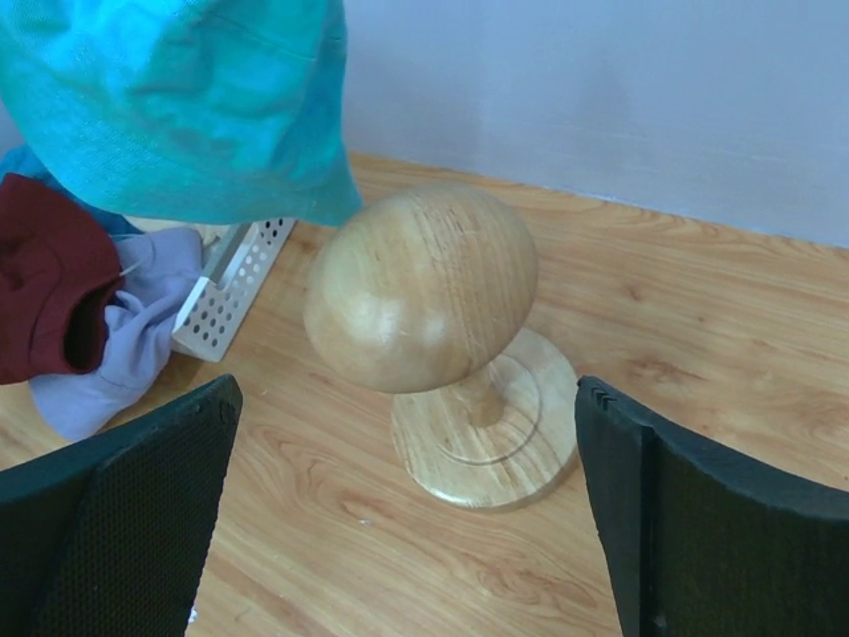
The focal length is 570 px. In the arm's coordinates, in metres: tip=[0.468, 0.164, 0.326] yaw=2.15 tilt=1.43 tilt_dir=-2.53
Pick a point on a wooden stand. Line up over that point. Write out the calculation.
Wooden stand: at (422, 279)
Spot straight below the gripper: (540, 566)
Offset right in the image ≈ -0.019 m
Offset up in the image ≈ 0.091 m
Image right, in the arm's axes = (cos(yaw), sin(yaw)) = (cos(2.15), sin(2.15)) = (-0.547, 0.837)
Image up, in the arm's axes = (-sin(yaw), cos(yaw)) = (-0.837, -0.547)
Move = offset right × image right + offset up × image up = -0.019 × (-0.547, 0.837) + 0.091 × (-0.837, -0.547) = (-0.066, -0.066) m
New position = tip + move = (0.468, 0.164) + (-0.066, -0.066) = (0.402, 0.098) m
Distance to move = √((-0.066)² + (-0.066)²) = 0.093 m
Lined up already (within 0.02 m)? 0.093 ≥ 0.02, so no
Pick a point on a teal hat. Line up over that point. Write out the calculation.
Teal hat: at (173, 96)
Spot straight below the gripper: (540, 566)
Offset right in the image ≈ -0.102 m
Offset up in the image ≈ 0.138 m
Image right, in the arm's axes = (cos(yaw), sin(yaw)) = (cos(2.15), sin(2.15)) = (-0.547, 0.837)
Image up, in the arm's axes = (-sin(yaw), cos(yaw)) = (-0.837, -0.547)
Move = offset right × image right + offset up × image up = -0.102 × (-0.547, 0.837) + 0.138 × (-0.837, -0.547) = (-0.060, -0.161) m
New position = tip + move = (0.468, 0.164) + (-0.060, -0.161) = (0.408, 0.003) m
Distance to move = √((-0.060)² + (-0.161)²) = 0.172 m
Lined up already (within 0.02 m)? 0.172 ≥ 0.02, so no
